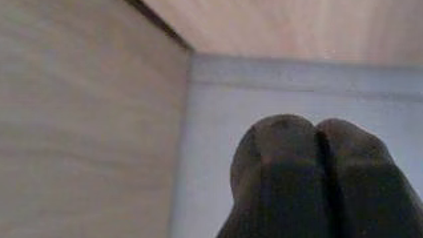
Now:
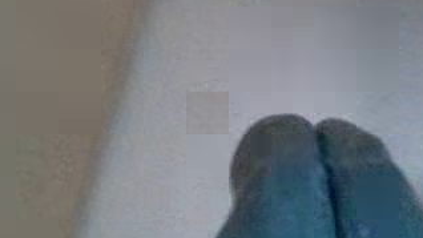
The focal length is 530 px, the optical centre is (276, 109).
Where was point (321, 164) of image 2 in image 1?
on the gripper
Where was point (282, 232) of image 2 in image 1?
on the gripper
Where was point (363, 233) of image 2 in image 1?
on the gripper
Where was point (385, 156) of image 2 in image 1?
on the gripper
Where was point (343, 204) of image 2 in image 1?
on the gripper
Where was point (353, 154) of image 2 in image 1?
on the gripper
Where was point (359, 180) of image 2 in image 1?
on the gripper
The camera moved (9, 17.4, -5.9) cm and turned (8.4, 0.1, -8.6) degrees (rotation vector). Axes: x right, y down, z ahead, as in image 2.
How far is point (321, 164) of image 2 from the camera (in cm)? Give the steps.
Same point in image 1: it moves with the camera, so can't triangulate
Estimated depth ~ 7.3 cm
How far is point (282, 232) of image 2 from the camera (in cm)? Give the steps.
Same point in image 1: it moves with the camera, so can't triangulate
Estimated depth ~ 6.1 cm
